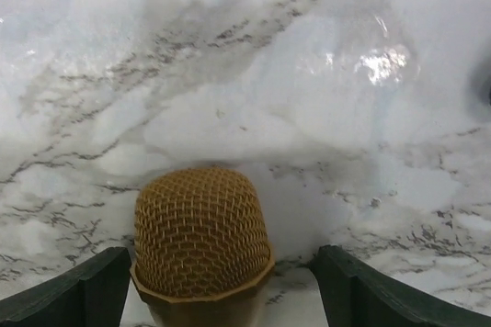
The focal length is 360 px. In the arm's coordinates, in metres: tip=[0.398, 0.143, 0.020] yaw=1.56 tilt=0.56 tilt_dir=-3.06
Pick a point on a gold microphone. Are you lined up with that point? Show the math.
Gold microphone: pixel (203, 265)
Spot straight below the gripper: (223, 255)
Error right in the image ~ -0.003 m
Error up in the image ~ 0.011 m (measured parallel to the ground, though from here the point appears below the landing spot)
Image right, in the arm's axes = (cos(yaw), sin(yaw)) = (cos(1.56), sin(1.56)) = (0.011, 1.000)
Image up, in the arm's axes = (-sin(yaw), cos(yaw)) = (-1.000, 0.011)
Move = error right * image right + error up * image up = -0.003 * (0.011, 1.000) + 0.011 * (-1.000, 0.011) = (-0.011, -0.003) m
New position = tip + move = (0.398, 0.143) + (-0.011, -0.003) = (0.387, 0.140) m
Distance to move = sqrt((-0.011)**2 + (-0.003)**2) = 0.011 m
Lined up (within 0.02 m)? 0.011 < 0.02, so yes
